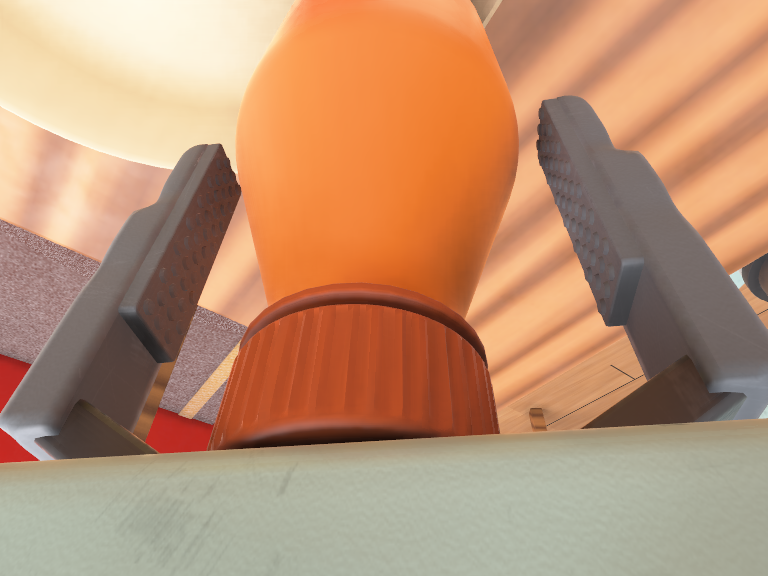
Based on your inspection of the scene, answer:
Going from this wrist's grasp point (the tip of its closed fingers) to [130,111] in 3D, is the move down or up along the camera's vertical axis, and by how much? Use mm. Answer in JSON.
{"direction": "up", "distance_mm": 30}

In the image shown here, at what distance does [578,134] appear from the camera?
0.105 m

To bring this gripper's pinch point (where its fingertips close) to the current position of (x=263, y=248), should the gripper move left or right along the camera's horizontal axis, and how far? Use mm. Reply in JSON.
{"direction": "left", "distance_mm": 19}

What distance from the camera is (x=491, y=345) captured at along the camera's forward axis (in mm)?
335

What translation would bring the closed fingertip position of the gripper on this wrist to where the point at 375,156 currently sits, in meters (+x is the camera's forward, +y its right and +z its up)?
(-0.053, 0.000, -0.016)

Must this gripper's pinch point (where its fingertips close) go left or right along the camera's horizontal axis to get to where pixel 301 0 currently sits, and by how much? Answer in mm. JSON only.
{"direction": "left", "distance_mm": 19}

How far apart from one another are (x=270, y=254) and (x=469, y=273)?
32 millimetres

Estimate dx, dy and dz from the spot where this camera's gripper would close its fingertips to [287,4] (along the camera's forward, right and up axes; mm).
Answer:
(50, -34, 67)

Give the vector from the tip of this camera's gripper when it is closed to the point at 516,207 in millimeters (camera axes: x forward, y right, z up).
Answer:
(126, 70, 5)

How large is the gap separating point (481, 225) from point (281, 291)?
0.036 meters

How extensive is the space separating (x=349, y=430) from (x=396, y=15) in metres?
0.080

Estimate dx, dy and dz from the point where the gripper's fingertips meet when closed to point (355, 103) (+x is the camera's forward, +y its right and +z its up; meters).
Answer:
(-0.048, -0.004, -0.006)

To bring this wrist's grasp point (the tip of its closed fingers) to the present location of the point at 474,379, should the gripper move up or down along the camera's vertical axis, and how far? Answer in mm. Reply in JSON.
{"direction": "down", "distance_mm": 47}

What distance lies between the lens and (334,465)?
43 mm

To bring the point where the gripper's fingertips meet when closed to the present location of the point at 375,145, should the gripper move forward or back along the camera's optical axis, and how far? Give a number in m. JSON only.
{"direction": "back", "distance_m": 0.052}

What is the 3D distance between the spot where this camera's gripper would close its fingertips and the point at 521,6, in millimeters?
109

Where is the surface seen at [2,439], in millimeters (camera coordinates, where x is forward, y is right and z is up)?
(1419, -1097, -436)

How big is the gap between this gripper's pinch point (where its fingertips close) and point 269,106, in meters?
0.043

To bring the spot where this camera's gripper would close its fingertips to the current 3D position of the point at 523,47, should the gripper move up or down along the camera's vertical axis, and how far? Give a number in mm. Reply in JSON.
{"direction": "up", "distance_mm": 61}

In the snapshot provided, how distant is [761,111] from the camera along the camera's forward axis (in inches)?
8.60
